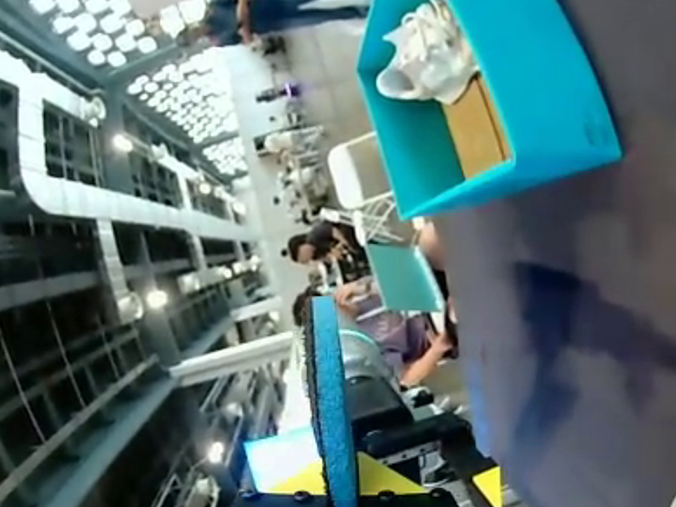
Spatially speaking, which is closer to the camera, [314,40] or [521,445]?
[521,445]

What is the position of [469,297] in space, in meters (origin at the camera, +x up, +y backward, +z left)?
(-0.087, -0.749, -0.282)

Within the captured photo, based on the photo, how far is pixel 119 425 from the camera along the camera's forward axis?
4248mm

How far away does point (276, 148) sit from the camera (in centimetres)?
713.1

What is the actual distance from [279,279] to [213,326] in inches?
69.22

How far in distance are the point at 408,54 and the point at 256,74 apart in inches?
296.86

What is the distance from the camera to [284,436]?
211.9 cm

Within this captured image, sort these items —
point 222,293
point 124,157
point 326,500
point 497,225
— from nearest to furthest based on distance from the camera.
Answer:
point 326,500 → point 497,225 → point 124,157 → point 222,293

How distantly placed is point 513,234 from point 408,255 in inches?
41.07

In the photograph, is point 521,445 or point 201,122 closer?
point 521,445

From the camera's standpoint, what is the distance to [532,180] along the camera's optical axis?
36.3 centimetres

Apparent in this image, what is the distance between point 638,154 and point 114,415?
20.276ft

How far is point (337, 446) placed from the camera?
3.27 inches

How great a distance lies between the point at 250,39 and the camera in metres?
2.475

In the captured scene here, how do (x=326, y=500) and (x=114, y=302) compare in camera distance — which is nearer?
(x=326, y=500)

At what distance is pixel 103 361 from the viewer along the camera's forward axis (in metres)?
4.724

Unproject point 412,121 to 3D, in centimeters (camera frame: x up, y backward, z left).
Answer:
(24.0, -61.9, -12.8)

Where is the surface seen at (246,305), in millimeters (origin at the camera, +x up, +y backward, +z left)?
(-1063, -7509, 1929)

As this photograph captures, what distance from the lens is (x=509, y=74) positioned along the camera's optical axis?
251mm

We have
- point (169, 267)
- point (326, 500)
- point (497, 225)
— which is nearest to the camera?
point (326, 500)

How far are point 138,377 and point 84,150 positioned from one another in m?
4.051

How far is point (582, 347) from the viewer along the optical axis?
0.386 metres

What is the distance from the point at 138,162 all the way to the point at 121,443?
523.8cm
